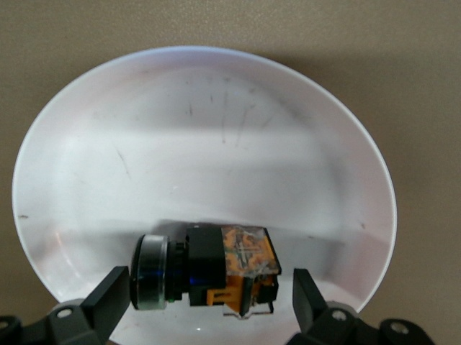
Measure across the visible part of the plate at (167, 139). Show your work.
Physical size ≈ 17.5 cm
Edges: (13, 196), (393, 194)
Apparent size = √((393 - 13)² + (196 - 194)²) = 380 px
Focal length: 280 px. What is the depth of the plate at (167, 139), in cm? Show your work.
Distance = focal length × physical size / apparent size = 280 × 17.5 / 380 = 12.9 cm
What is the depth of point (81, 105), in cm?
12.0
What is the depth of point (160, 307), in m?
0.128
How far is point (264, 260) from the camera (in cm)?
12.9
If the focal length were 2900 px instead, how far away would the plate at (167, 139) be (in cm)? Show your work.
Distance = focal length × physical size / apparent size = 2900 × 17.5 / 380 = 133.6 cm
